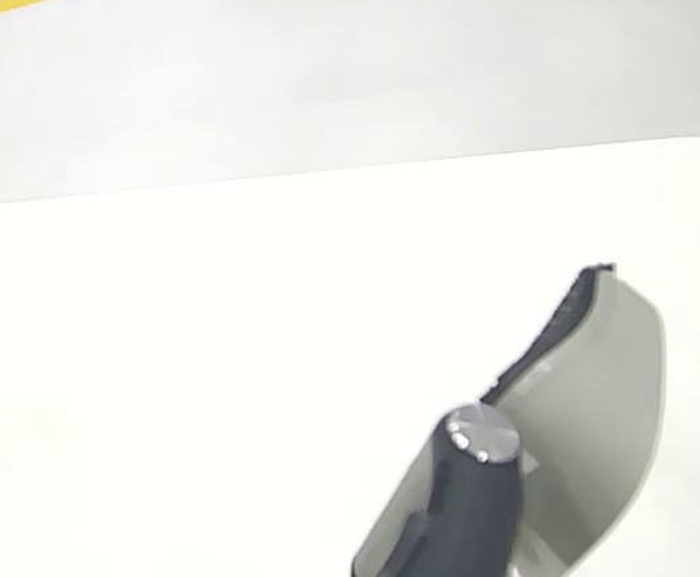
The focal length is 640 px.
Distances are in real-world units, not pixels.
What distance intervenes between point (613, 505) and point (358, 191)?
330 millimetres

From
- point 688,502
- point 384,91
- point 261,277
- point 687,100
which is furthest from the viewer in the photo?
point 384,91

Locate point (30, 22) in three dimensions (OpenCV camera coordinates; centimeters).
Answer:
(-94.4, -80.7, 169.7)

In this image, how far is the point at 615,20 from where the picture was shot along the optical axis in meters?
1.317

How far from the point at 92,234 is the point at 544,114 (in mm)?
978

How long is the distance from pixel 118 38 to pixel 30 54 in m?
0.284

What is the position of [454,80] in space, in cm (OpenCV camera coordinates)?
(19.2, -39.8, 129.2)

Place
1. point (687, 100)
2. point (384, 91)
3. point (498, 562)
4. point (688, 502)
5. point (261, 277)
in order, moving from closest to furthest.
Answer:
point (498, 562) → point (688, 502) → point (261, 277) → point (687, 100) → point (384, 91)

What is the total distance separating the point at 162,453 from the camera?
336 mm

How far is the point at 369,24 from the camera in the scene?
56.29 inches

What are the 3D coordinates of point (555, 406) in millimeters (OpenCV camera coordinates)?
(23, 14, 86)

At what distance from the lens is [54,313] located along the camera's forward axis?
392 millimetres

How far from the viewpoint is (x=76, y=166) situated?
51.60 inches

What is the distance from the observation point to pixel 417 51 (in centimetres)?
135.4

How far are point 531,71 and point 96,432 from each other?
114.8cm

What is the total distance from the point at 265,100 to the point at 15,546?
45.50 inches

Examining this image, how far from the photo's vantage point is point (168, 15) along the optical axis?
1591mm

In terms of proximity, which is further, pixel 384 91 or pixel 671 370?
pixel 384 91

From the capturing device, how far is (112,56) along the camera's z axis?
152.2cm

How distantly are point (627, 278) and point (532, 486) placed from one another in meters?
0.287

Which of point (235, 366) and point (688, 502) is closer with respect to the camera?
point (688, 502)

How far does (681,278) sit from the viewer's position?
1.142 ft

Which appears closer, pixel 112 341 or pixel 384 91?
pixel 112 341
